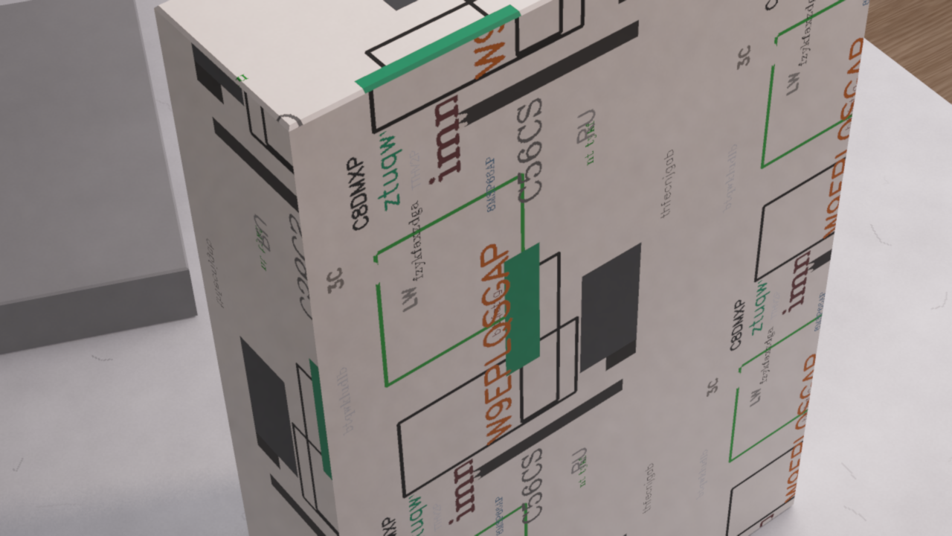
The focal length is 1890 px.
> Which lies at a shorter distance from the camera: the point at (744, 525) or the point at (123, 77)?
the point at (744, 525)
> Which is farther away in this picture, the point at (233, 88) or the point at (4, 100)?
the point at (4, 100)
> How far away from the viewer does the point at (808, 383) sit?
roughly 0.58m
> How far apart, point to point, are the point at (808, 383) and the point at (233, 88)?
roughly 0.26m
